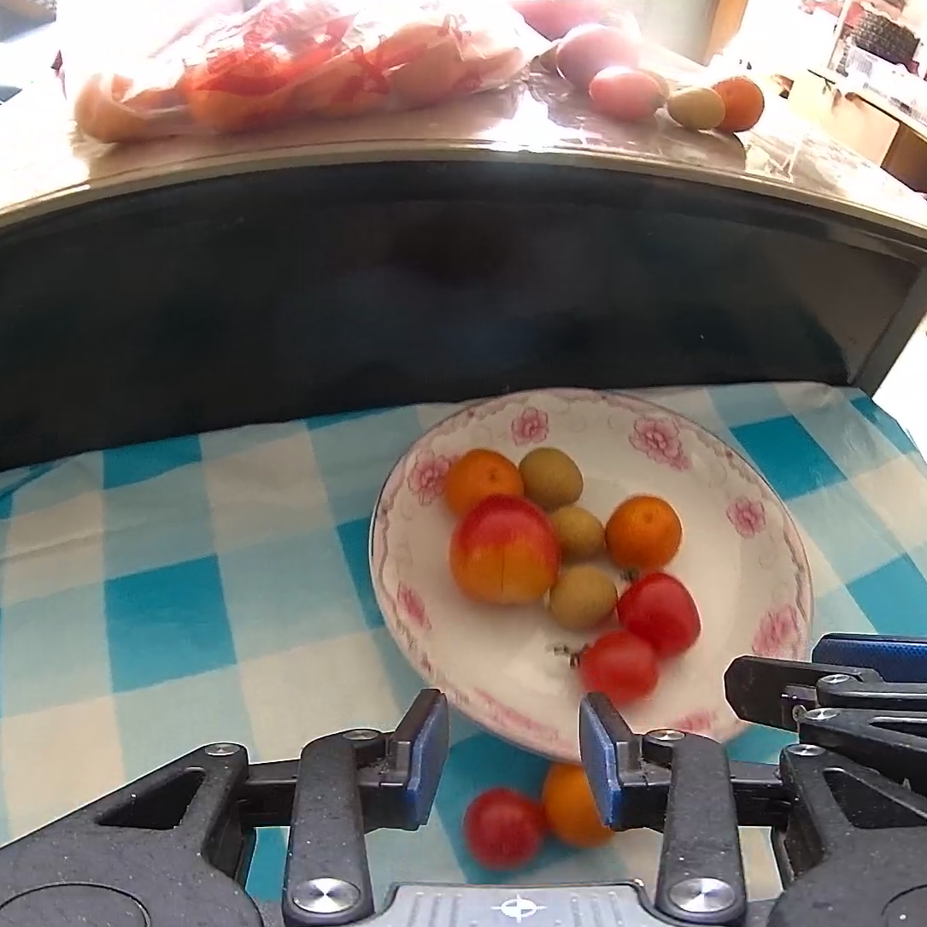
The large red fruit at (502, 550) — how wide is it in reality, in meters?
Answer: 0.041
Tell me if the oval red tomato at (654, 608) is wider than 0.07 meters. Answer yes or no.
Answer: No.
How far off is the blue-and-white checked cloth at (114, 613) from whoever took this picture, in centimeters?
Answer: 23.2
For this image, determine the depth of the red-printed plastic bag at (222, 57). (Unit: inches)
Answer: 6.1
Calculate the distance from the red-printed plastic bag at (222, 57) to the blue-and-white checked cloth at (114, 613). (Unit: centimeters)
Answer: 22.5
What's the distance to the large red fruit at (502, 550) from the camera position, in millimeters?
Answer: 231
